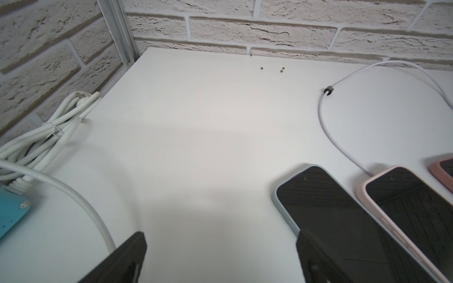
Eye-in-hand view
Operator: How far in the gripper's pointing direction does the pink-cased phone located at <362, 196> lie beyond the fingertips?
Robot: 3 inches.
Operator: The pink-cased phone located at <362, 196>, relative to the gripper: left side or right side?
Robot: Right.
